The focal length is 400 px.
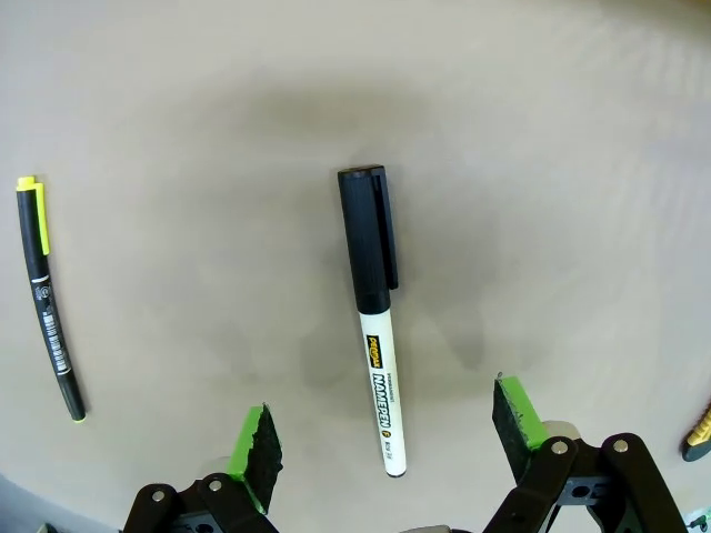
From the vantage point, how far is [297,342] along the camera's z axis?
0.525 feet

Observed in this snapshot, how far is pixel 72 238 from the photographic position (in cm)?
15.0

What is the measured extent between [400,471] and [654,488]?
13.0 centimetres

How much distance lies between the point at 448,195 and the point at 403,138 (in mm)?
26

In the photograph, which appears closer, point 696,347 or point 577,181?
point 577,181

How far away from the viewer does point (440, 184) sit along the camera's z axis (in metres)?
0.14

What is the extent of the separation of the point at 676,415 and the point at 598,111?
0.18 meters

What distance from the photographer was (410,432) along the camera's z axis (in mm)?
174

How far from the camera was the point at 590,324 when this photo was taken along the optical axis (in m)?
0.15

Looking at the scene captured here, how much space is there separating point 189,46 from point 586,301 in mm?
185

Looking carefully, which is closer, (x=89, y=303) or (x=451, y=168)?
(x=451, y=168)

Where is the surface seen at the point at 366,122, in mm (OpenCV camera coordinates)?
(4, -50, 131)

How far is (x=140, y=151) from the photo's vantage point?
137 millimetres

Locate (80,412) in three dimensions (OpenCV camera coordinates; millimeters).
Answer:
(-151, 79, 177)

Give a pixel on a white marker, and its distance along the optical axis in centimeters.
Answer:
[372, 333], 14.6 centimeters

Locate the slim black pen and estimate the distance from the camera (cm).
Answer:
[48,298], 15.4 cm

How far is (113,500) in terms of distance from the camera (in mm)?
214

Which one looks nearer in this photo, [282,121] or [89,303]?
[282,121]

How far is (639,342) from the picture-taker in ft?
0.50

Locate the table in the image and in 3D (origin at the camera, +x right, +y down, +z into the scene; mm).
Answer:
[556,167], at (74, -38, 132)
